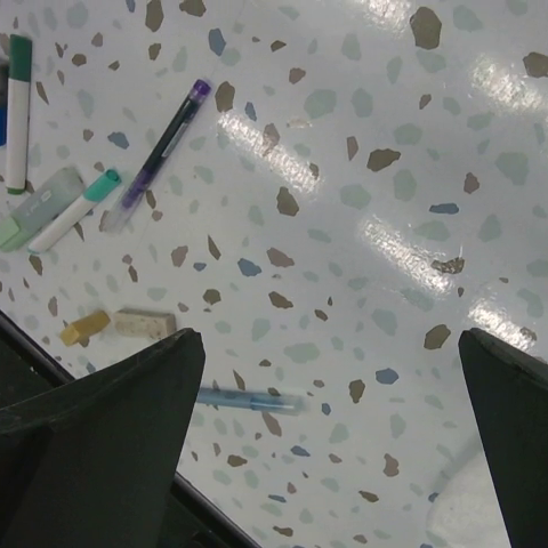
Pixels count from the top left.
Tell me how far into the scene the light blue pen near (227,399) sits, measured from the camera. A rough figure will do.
351mm
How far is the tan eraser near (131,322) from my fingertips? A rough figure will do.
265mm
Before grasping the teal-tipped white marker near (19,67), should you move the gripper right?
nope
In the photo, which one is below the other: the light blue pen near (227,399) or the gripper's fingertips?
the light blue pen near (227,399)
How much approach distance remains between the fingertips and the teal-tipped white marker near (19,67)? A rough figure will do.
250mm
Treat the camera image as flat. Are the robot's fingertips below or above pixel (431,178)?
below
